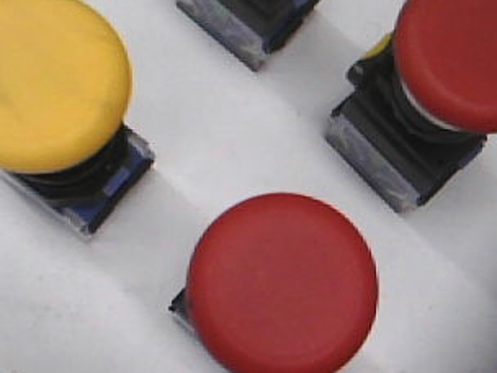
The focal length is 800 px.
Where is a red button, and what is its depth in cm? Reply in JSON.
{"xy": [283, 270], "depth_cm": 15.6}
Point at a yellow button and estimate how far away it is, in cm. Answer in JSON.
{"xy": [33, 74], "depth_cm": 15.9}
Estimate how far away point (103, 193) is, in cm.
20.2
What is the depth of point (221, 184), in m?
0.235
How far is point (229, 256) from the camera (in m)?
0.156
